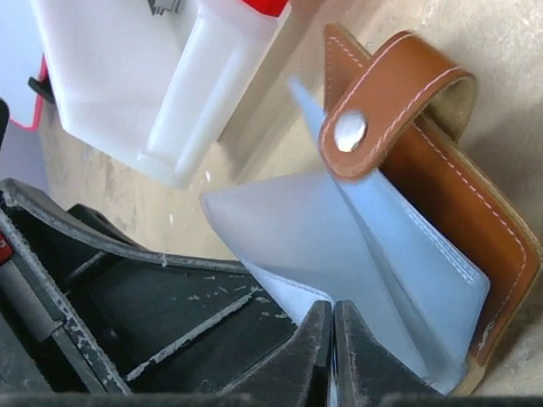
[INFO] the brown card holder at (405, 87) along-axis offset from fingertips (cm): 2.0
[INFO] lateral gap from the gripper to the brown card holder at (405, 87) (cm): right: 1.7
